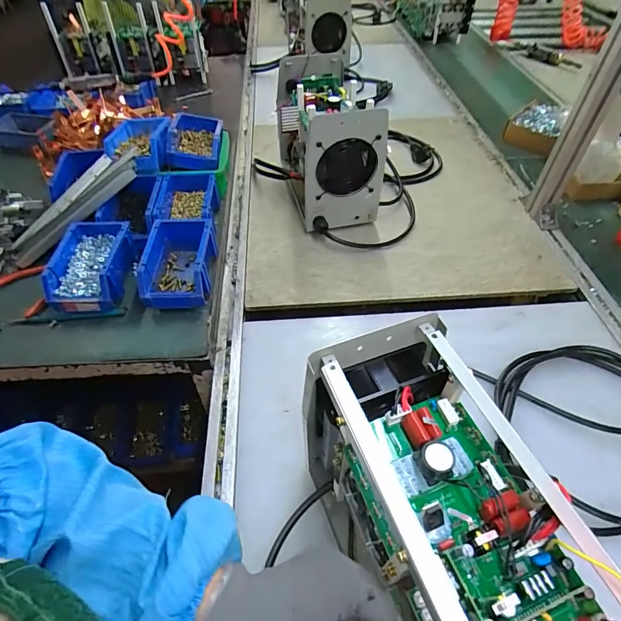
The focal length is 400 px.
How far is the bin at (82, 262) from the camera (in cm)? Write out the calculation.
Endpoints: (44, 268), (131, 268)
Real size ≈ 14.6 cm
Apparent size = 131 − 44 = 87 px
Distance from the camera = focal length × real size ÷ apparent size = 400 × 14.6 ÷ 87 = 67.1 cm
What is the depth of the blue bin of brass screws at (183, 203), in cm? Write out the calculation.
Endpoints: (151, 202), (220, 201)
Real size ≈ 13.4 cm
Apparent size = √((220 − 151)² + (202 − 201)²) = 69 px
Distance from the camera = focal length × real size ÷ apparent size = 400 × 13.4 ÷ 69 = 77.7 cm
